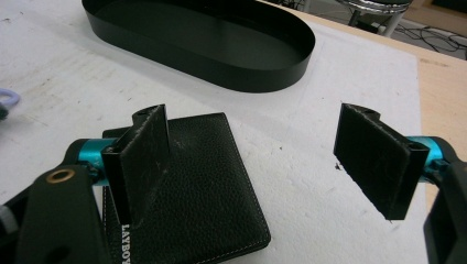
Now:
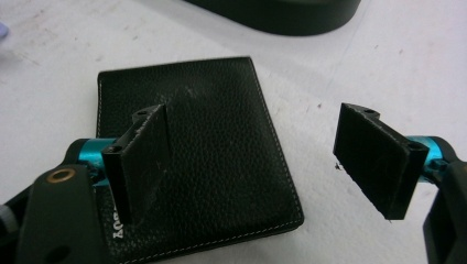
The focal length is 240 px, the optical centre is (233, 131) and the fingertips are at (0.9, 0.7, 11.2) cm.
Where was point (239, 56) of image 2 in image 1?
[215, 113]
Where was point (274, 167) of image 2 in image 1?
[247, 199]
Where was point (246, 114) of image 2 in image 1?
[223, 160]
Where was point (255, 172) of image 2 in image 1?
[232, 204]
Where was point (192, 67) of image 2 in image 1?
[178, 123]
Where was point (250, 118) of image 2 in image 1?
[226, 162]
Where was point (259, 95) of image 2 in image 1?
[232, 143]
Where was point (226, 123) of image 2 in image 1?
[208, 167]
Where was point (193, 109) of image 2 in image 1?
[181, 157]
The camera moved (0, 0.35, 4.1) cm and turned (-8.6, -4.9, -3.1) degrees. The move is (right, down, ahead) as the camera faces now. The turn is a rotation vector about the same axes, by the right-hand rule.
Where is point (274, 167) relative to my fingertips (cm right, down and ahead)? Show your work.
Same point in image 1: (247, 199)
Lens distortion: small
Corrected for the turn = (247, 199) rotated by (8.6, 4.9, 3.1) degrees = (264, 163)
Parallax in x = 264 − 274 = -10 px
Pixels from centre = 264 − 233 = 31 px
Depth = (focal length × move right − pixels from centre × move ahead) / parallax = (240 × 0 − 31 × 4.1) / (-10) = (0 − 127.1) / (-10) = -127.1 / (-10) = 12.7 cm
Right of the camera = (x − centre x) × depth / focal length = (274 − 233) × 12.7 / 240 = 2.2 cm
Down from the camera = (y − centre y) × depth / focal length = (167 − 131) × 12.7 / 240 = 1.9 cm
Offset = (right, down, depth) − fingertips = (2.2, 1.9, 12.7) − (0.9, 0.7, 11.2) = (1.3, 1.2, 1.5) cm
Between the fingers? maybe
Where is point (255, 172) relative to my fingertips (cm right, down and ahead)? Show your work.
Same point in image 1: (232, 204)
Lens distortion: small
Corrected for the turn = (232, 204) rotated by (8.6, 4.9, 3.1) degrees = (249, 167)
Parallax in x = 249 − 255 = -6 px, too small to triangulate
Estimated depth ≈ 12.5 cm
Right of the camera = (x − centre x) × depth / focal length = (255 − 233) × 12.5 / 240 = 1.1 cm
Down from the camera = (y − centre y) × depth / focal length = (172 − 131) × 12.5 / 240 = 2.1 cm
Offset = (right, down, depth) − fingertips = (1.1, 2.1, 12.5) − (0.9, 0.7, 11.2) = (0.2, 1.4, 1.3) cm
Between the fingers? maybe
